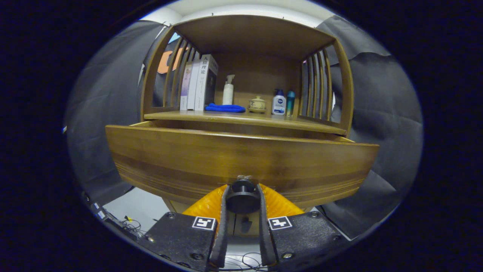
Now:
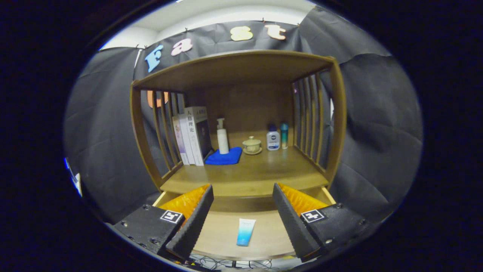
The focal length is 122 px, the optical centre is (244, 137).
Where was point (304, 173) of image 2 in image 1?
[315, 124]
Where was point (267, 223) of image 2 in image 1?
hidden
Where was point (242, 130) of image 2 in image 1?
[249, 92]
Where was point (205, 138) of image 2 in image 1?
[211, 89]
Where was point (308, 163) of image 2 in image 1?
[316, 123]
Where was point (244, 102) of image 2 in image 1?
[256, 68]
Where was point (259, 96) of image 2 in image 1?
[271, 65]
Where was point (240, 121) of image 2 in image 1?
[249, 82]
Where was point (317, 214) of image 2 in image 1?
on the gripper
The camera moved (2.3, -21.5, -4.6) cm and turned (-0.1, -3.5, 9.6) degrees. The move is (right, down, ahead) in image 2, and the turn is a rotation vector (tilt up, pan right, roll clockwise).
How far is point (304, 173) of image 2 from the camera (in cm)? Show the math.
In image 1: (315, 124)
Lens distortion: too large to triangulate
Depth by eye ≈ 34.9 cm
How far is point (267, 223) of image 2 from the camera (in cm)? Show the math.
In image 1: hidden, so can't triangulate
Depth by eye ≈ 27.0 cm
